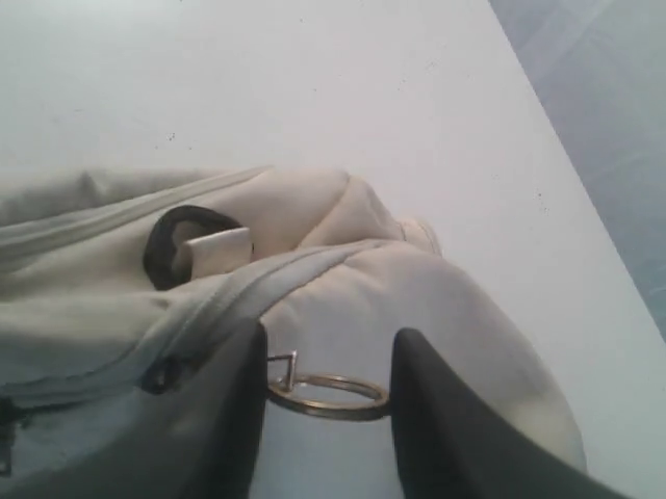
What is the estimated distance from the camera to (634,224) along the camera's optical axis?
1.825 ft

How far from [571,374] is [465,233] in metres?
0.149

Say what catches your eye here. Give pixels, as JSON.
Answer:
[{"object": "metal ring", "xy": [324, 412]}]

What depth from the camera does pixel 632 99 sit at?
0.549m

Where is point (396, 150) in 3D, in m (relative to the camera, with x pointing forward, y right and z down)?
(0.487, 0.062, -0.074)

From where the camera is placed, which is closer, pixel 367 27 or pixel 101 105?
pixel 101 105

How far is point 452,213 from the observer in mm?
479

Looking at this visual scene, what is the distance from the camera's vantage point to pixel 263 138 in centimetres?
43.0

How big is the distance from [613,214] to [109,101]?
52.2 centimetres

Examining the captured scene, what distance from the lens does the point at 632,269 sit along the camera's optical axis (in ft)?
1.844

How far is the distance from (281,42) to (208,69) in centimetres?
8.7

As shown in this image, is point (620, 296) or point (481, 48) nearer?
point (620, 296)

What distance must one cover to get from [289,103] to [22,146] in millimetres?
212

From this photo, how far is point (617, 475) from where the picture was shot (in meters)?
0.414

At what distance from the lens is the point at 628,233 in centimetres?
56.3

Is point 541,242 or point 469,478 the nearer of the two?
point 469,478

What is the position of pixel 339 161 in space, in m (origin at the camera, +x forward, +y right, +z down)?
(0.452, 0.007, -0.059)

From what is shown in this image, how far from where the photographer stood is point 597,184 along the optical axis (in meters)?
0.588
